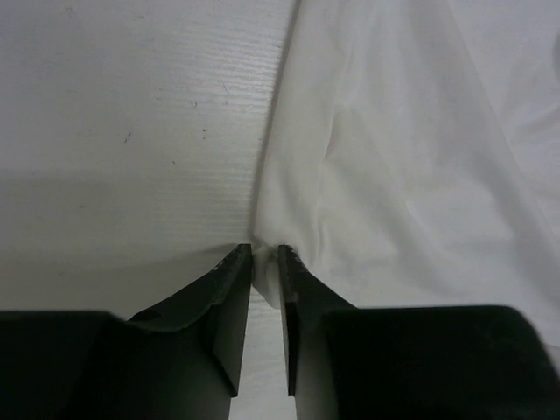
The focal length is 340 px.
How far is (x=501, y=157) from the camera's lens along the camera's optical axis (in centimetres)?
19.1

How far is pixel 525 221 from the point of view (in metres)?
0.207

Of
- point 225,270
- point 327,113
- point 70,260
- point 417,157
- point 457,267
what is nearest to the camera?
point 225,270

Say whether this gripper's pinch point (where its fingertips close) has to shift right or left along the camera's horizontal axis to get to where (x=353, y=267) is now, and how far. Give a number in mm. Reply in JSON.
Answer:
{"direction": "right", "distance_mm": 45}

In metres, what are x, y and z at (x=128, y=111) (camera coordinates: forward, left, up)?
(0.129, 0.055, 0.039)

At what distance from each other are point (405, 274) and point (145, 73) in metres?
0.160

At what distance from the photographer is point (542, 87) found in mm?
199

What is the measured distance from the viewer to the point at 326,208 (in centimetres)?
16.4

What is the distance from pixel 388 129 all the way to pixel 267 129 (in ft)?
0.206

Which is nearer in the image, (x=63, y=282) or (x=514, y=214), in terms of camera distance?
(x=63, y=282)

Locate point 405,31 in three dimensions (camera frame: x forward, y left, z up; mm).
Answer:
(162, -63, 88)

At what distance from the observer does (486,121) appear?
18.4cm

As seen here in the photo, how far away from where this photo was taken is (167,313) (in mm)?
76

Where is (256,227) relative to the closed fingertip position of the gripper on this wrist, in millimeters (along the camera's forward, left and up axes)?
(4, 3, 11)

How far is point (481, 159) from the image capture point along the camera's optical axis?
7.42 inches

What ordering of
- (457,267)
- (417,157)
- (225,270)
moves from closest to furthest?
(225,270) < (417,157) < (457,267)

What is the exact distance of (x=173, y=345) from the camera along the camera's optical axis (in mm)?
55

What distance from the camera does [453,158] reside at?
18.4 cm

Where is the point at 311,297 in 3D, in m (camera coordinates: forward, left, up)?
(0.086, -0.009, -0.021)

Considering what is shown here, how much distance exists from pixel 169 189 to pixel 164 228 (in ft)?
0.055

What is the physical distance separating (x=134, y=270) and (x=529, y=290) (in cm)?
24.8

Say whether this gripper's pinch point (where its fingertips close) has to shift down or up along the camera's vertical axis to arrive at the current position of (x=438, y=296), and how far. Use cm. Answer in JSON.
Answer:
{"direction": "down", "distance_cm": 3.1}

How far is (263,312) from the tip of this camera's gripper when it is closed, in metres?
0.035

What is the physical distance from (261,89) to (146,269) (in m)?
0.090

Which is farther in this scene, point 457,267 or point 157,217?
point 457,267

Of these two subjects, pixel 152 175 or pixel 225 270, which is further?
pixel 152 175

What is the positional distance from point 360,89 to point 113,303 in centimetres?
14.4
